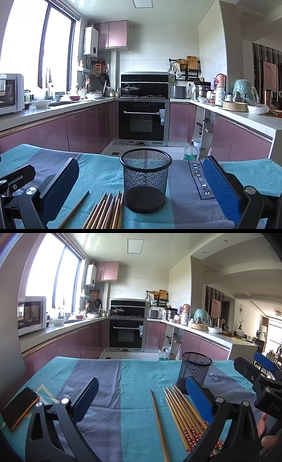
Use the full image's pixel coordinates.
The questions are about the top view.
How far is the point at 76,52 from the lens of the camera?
2.172 m

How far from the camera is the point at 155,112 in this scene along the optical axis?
7.805 feet

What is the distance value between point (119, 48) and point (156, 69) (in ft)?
2.666

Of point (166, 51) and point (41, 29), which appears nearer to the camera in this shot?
point (41, 29)

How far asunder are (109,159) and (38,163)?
215mm

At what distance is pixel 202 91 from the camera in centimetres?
196.2

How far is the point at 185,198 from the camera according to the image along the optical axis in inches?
10.19

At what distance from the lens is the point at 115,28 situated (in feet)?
8.181

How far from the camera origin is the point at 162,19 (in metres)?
2.382

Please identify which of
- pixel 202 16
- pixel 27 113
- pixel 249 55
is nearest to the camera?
pixel 27 113

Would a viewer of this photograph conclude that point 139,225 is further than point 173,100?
No

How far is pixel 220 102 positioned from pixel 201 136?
1.667 feet

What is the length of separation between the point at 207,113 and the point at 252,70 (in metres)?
2.143

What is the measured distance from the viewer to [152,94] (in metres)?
2.707

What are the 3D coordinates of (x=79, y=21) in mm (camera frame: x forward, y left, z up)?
(2078, 1042, 1578)

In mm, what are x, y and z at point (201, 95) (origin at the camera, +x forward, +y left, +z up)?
(1975, -830, 266)

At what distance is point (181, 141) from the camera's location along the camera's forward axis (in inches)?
94.98
